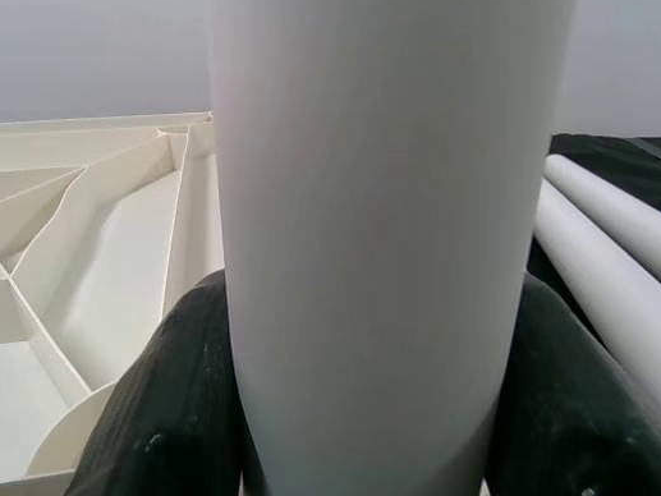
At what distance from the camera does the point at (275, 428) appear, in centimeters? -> About 6 centimeters.
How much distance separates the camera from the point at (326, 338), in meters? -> The point at (326, 338) sits about 0.06 meters away.
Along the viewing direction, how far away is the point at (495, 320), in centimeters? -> Maybe 6 centimeters.
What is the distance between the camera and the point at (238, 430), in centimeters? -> That's 7 centimeters.
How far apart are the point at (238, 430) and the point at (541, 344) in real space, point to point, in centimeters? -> Around 4 centimeters, point to point.
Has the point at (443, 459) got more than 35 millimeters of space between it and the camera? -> Yes.
